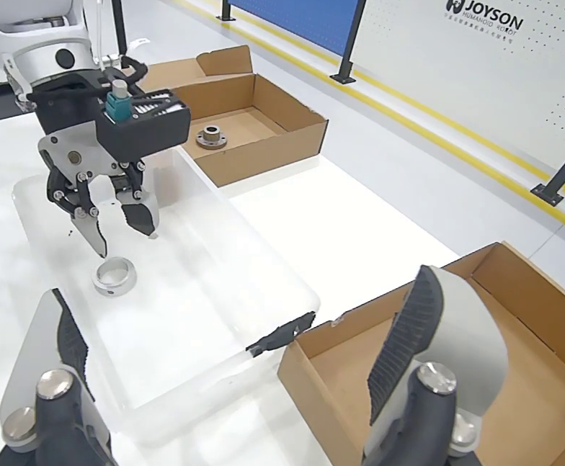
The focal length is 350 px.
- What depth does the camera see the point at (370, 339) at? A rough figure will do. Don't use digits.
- Thirty-nine centimetres
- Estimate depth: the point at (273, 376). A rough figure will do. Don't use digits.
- Thirty-four centimetres
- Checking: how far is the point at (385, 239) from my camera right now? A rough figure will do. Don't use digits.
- Fifty-two centimetres
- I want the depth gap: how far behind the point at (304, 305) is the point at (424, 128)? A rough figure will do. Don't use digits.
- One hundred eighty-three centimetres
